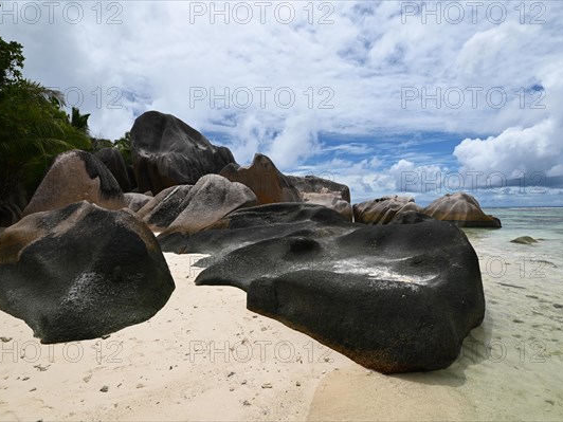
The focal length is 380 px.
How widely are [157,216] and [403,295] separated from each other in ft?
26.5

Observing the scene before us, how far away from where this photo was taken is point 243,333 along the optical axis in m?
3.31

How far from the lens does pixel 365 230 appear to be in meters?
5.17

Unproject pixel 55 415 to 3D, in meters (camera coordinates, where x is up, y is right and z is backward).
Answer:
(-1.16, -1.28, -2.20)

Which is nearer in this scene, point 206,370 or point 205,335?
point 206,370

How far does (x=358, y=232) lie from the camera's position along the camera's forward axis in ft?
17.1

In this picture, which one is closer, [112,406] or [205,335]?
[112,406]

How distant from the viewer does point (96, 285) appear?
3.51m

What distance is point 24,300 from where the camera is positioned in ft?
12.0

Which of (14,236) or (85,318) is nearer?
(85,318)

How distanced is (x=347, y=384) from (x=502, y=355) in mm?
1768

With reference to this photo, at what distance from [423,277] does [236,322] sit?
188 centimetres

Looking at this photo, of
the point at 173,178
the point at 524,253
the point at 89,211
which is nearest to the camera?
the point at 89,211

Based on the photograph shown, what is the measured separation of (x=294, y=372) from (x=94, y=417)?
127cm

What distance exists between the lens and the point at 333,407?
2352 millimetres

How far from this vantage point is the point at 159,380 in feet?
8.40

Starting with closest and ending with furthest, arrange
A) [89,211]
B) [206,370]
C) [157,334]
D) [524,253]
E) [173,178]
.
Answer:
[206,370]
[157,334]
[89,211]
[524,253]
[173,178]

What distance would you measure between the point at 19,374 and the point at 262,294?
1974mm

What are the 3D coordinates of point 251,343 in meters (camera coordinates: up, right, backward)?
(-1.09, -0.25, -3.14)

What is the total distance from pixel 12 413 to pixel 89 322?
1.03m

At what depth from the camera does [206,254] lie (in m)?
6.38

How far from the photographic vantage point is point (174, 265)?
5.53 metres

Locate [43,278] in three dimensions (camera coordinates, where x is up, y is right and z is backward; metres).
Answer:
(-0.66, -2.30, -3.75)
